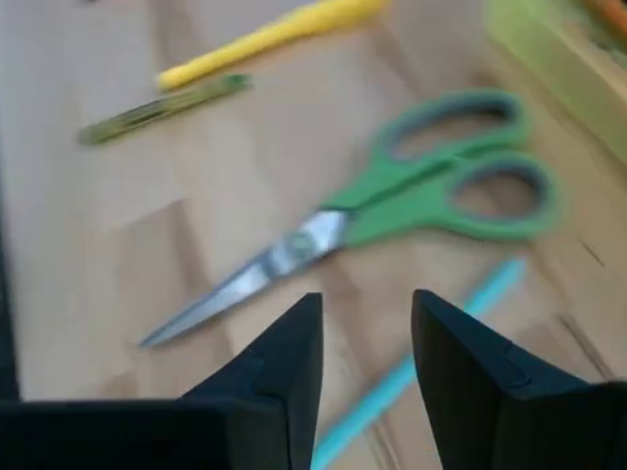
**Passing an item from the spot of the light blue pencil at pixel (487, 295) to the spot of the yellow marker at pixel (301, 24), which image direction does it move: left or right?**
left

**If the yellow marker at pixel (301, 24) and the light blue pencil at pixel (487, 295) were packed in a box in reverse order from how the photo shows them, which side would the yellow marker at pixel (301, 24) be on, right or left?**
right

